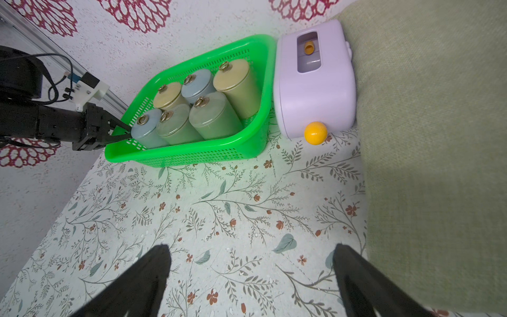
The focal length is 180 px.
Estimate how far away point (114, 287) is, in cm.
6.4
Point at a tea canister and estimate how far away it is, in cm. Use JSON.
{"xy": [214, 119], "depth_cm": 30.5}
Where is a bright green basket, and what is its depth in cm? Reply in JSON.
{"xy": [245, 50], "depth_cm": 39.3}
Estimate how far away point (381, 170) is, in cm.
16.9
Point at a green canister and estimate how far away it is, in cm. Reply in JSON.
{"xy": [175, 129], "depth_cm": 33.9}
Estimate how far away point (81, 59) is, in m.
0.577
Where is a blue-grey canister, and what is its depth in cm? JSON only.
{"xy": [198, 84], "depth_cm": 38.2}
